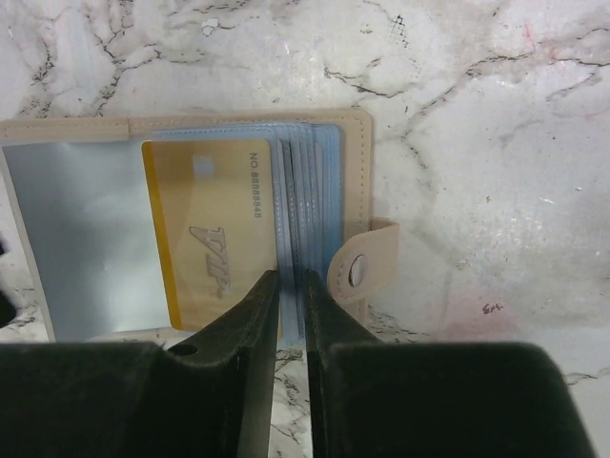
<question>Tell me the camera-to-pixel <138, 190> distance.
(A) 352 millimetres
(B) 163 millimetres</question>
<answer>B</answer>
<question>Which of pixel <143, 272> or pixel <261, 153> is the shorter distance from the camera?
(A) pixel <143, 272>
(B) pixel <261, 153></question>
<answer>B</answer>
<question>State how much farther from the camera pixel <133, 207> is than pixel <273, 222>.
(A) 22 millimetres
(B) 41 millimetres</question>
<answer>A</answer>
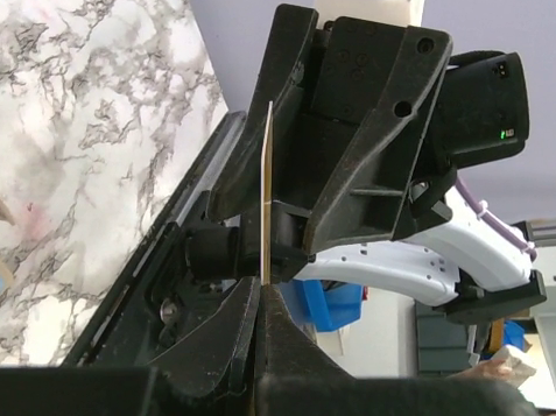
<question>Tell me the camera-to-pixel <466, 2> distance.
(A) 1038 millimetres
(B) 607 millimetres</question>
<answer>B</answer>
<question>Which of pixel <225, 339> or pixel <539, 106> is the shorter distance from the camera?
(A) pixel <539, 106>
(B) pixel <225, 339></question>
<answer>B</answer>
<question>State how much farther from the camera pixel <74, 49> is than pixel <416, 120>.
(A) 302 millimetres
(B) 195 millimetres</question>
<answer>B</answer>
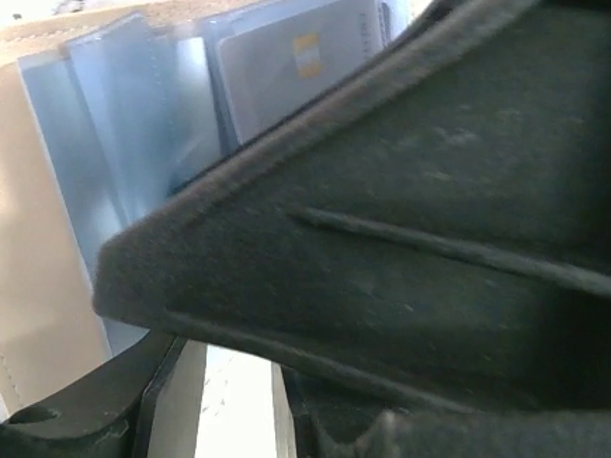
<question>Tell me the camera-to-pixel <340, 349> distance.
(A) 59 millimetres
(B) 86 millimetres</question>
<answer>B</answer>
